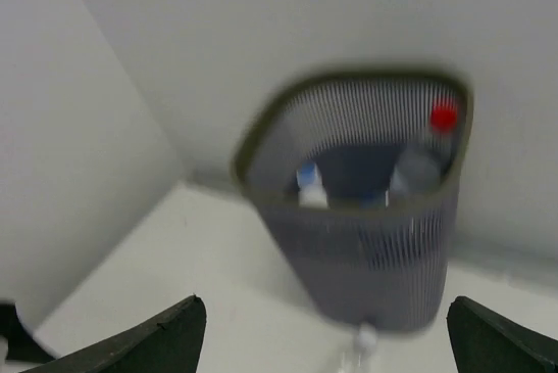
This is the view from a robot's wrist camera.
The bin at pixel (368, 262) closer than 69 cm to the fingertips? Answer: yes
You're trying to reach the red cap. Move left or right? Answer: Easy: right.
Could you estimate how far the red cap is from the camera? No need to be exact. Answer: The camera is 47 cm from the red cap.
